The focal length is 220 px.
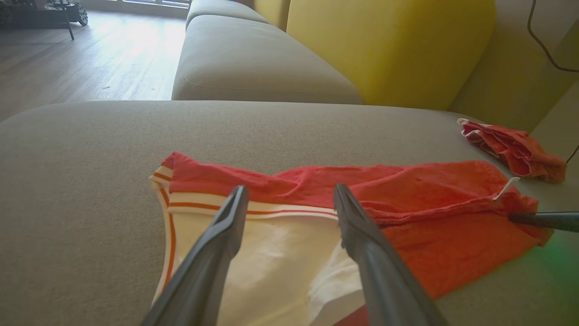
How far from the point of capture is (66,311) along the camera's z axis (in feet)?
0.440

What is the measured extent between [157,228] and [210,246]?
150mm

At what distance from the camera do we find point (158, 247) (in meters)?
0.175

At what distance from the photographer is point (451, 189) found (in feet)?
0.851

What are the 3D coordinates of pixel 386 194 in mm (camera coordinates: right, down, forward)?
(103, 40, 232)

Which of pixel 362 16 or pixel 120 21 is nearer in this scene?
pixel 362 16

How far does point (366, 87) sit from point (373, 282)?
2.574ft

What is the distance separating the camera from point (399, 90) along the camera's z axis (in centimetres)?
70.3

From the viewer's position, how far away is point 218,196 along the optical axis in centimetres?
18.9

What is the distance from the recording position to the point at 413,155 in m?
0.346

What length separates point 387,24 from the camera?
669 mm

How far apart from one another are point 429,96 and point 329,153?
0.616 meters

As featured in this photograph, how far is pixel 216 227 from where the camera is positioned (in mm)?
77

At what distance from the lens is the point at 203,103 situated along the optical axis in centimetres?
39.3

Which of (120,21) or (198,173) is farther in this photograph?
(120,21)

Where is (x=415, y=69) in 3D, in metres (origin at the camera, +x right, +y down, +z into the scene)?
(0.387, -0.262, 0.665)

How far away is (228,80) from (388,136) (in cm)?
42.4

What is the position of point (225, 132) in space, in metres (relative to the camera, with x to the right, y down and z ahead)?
(-0.089, -0.034, 0.317)

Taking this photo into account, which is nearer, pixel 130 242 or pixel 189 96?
pixel 130 242

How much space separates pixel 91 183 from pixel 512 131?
2.045ft

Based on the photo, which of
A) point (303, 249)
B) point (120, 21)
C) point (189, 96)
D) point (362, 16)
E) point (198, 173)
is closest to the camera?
point (303, 249)

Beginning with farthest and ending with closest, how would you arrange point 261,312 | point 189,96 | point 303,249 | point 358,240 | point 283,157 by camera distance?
point 189,96 → point 283,157 → point 303,249 → point 261,312 → point 358,240

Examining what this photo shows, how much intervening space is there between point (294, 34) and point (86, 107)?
121.4cm
